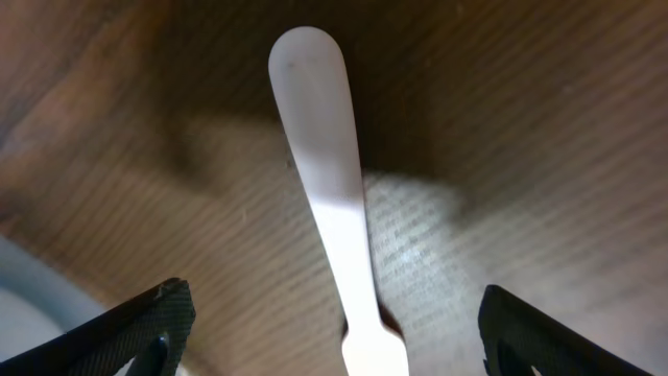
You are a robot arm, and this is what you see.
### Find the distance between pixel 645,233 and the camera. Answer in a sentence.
The estimated depth of pixel 645,233 from the camera is 0.109 m.

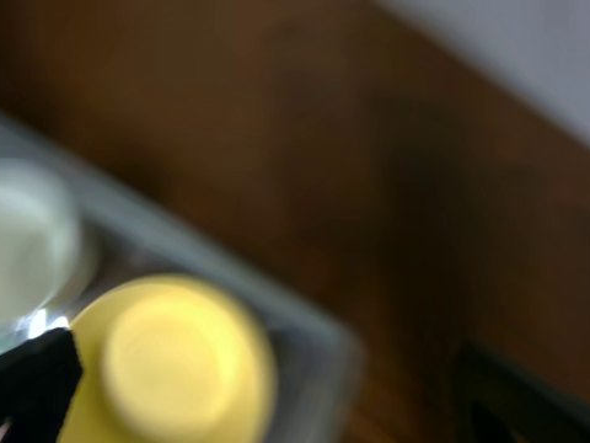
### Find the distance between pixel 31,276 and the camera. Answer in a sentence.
The estimated depth of pixel 31,276 from the camera is 0.189 m.

